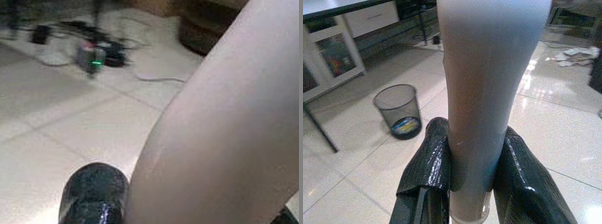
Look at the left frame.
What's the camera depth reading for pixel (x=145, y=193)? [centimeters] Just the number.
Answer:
6.7
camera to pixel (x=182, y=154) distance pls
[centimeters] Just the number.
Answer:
6.3
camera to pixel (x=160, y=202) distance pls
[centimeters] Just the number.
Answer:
6.4
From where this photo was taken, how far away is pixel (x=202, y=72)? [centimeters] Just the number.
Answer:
6.6
